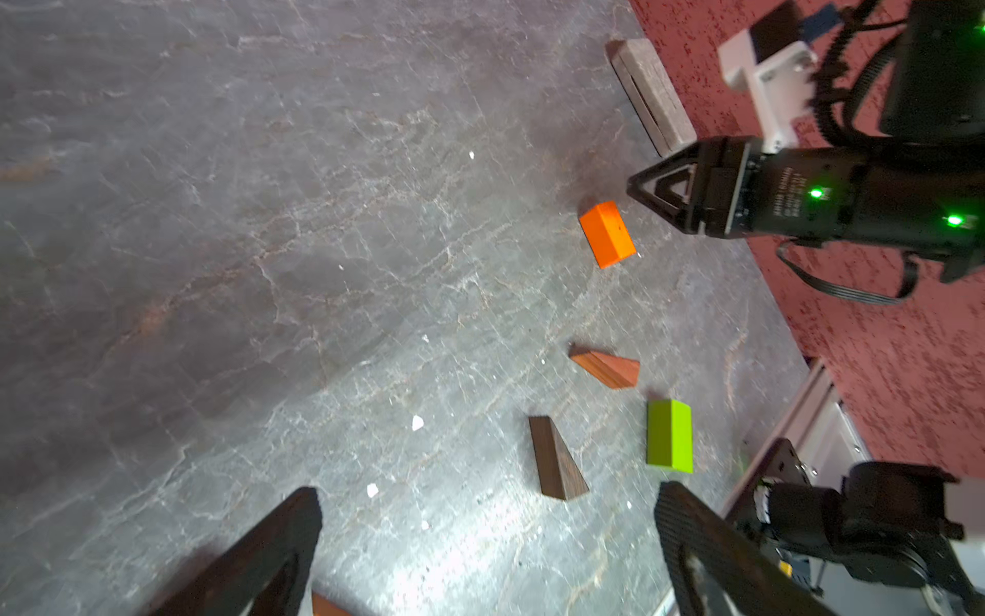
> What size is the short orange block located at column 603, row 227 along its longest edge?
Best guess, 6 cm.
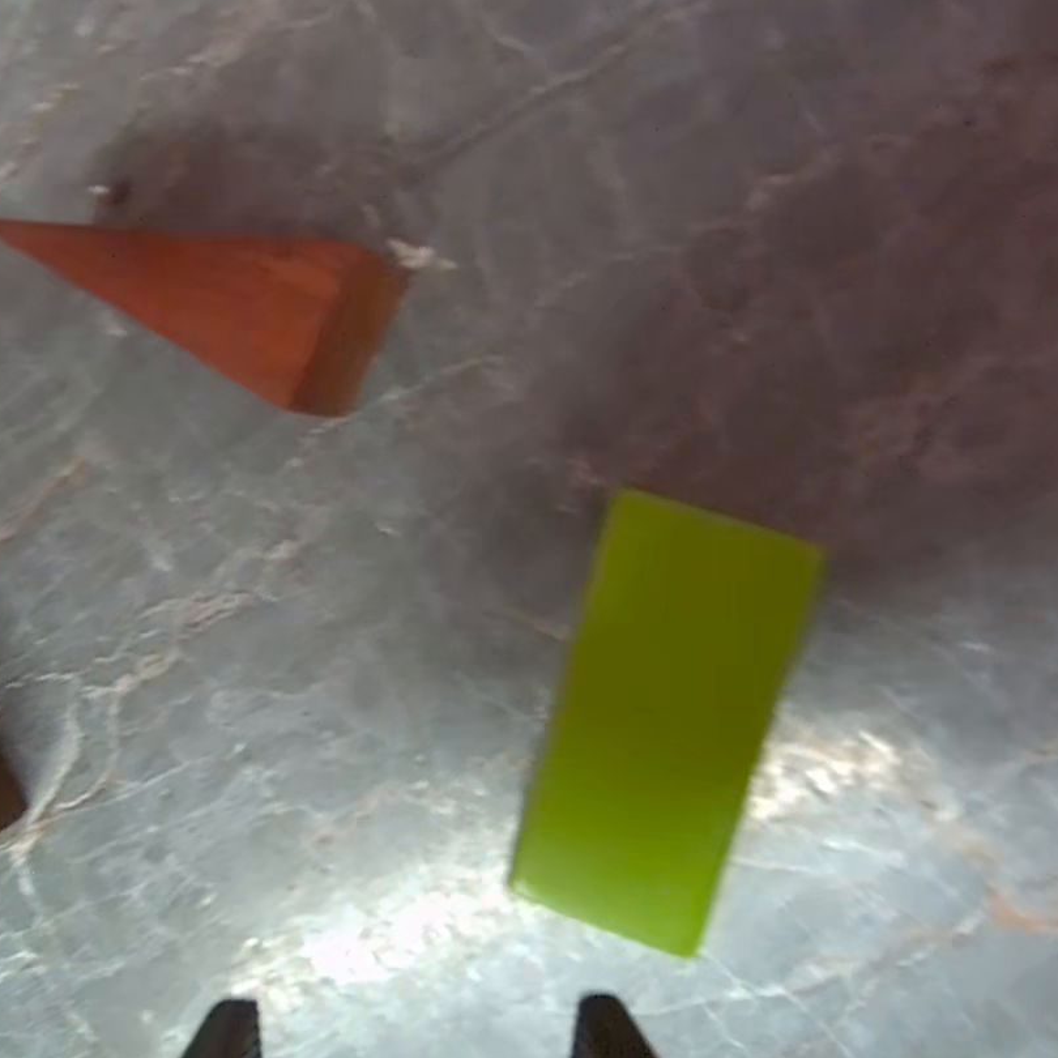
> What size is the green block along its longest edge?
Best guess, 6 cm.
